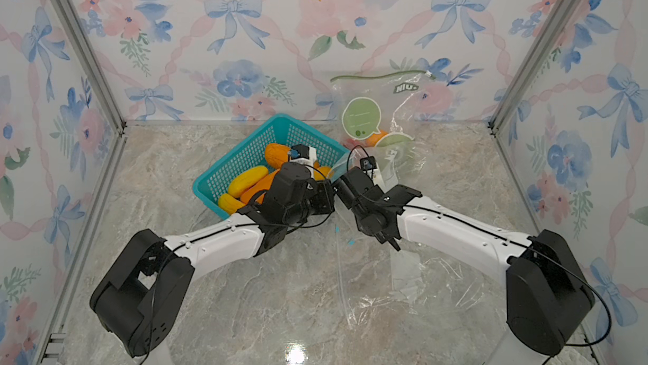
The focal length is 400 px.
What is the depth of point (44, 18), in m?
0.905
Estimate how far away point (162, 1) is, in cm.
96.7
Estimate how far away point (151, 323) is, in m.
0.462
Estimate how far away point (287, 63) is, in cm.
110.0
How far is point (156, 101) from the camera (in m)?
1.214
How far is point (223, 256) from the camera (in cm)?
56.8
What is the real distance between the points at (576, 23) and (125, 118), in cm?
125.6
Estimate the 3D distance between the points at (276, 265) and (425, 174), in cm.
44.2
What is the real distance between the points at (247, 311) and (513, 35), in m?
0.963
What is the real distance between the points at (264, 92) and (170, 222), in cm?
46.5
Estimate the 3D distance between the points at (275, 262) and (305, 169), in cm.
32.9
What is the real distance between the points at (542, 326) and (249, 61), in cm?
88.7
